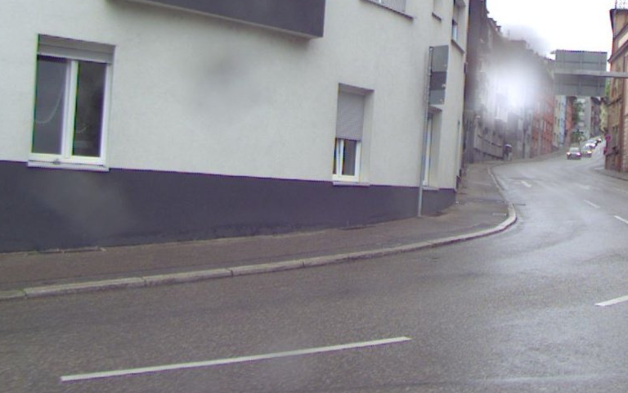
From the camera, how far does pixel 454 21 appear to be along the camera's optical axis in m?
23.4

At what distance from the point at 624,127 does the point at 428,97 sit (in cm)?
4912

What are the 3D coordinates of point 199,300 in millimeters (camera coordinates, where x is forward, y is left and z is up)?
(14818, 2017, -1792)

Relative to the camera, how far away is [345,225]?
16.0m

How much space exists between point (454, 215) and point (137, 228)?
7.81m

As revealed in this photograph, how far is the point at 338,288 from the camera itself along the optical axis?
17570mm

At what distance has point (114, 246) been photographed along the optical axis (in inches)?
521

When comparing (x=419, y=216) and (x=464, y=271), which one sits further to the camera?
(x=419, y=216)

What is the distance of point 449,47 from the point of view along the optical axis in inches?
853

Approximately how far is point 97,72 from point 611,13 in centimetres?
6913

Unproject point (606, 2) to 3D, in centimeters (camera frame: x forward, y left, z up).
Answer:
(7340, -2765, 1754)

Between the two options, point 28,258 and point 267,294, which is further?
point 267,294

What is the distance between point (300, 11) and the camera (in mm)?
15421

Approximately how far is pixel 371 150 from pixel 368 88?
1.33m

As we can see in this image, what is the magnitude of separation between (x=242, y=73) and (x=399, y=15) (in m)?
5.11

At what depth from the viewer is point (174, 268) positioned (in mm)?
11723

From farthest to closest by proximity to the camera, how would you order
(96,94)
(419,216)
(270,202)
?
1. (419,216)
2. (270,202)
3. (96,94)

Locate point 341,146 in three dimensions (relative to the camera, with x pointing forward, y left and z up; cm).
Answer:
(1801, -64, 107)

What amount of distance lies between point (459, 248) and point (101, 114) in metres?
6.53

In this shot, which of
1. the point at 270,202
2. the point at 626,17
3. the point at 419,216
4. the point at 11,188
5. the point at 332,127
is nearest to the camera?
the point at 11,188

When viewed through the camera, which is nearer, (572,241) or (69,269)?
(69,269)

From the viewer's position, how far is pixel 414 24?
19114 mm

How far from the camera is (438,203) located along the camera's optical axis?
21390 millimetres
